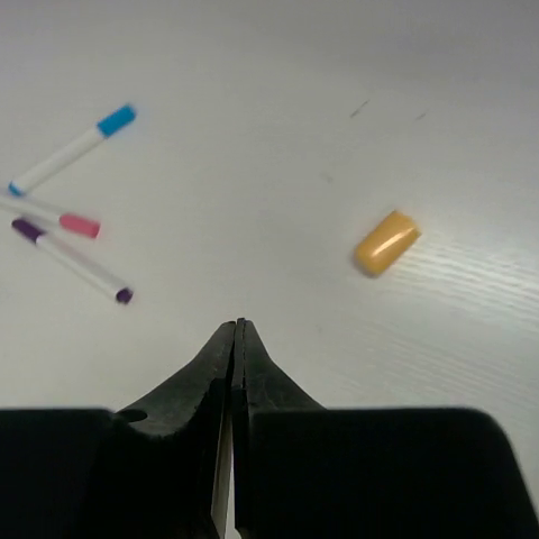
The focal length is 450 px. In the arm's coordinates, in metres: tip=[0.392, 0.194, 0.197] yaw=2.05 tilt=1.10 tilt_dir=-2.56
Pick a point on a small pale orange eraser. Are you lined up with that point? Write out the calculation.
Small pale orange eraser: pixel (391, 238)
Going straight down, the gripper lands at: (295, 350)
Gap right in the image ≈ 0.067 m
Gap up in the image ≈ 0.070 m
Image right, in the arm's axes = (cos(yaw), sin(yaw)) = (cos(2.05), sin(2.05)) = (-0.461, 0.887)
Image up, in the arm's axes = (-sin(yaw), cos(yaw)) = (-0.887, -0.461)
Move = gap right × image right + gap up × image up = 0.067 × (-0.461, 0.887) + 0.070 × (-0.887, -0.461) = (-0.093, 0.027) m
Target = tip + move = (0.392, 0.194) + (-0.093, 0.027) = (0.299, 0.221) m
Length of the move = √((-0.093)² + 0.027²) = 0.097 m
Lined up (within 0.02 m)? 0.097 ≥ 0.02, so no
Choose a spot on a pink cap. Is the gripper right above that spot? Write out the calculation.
Pink cap: pixel (72, 221)
Going straight down, the gripper lands at: (295, 350)
Gap right in the image ≈ -0.173 m
Gap up in the image ≈ 0.103 m
Image right, in the arm's axes = (cos(yaw), sin(yaw)) = (cos(2.05), sin(2.05)) = (-0.461, 0.887)
Image up, in the arm's axes = (-sin(yaw), cos(yaw)) = (-0.887, -0.461)
Move = gap right × image right + gap up × image up = -0.173 × (-0.461, 0.887) + 0.103 × (-0.887, -0.461) = (-0.012, -0.201) m
Target = tip + move = (0.392, 0.194) + (-0.012, -0.201) = (0.380, -0.007) m
Length of the move = √((-0.012)² + (-0.201)²) = 0.201 m
Lined up (within 0.02 m)? 0.201 ≥ 0.02, so no
